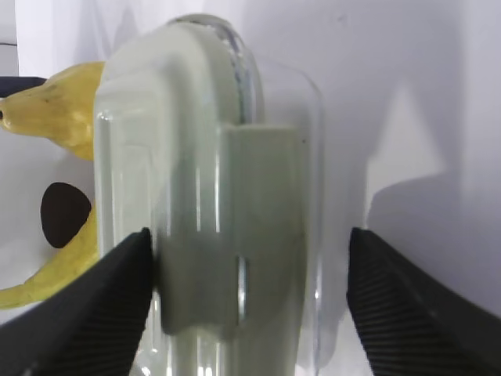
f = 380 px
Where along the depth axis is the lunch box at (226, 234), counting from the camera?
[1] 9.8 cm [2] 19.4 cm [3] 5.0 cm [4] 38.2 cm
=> 1
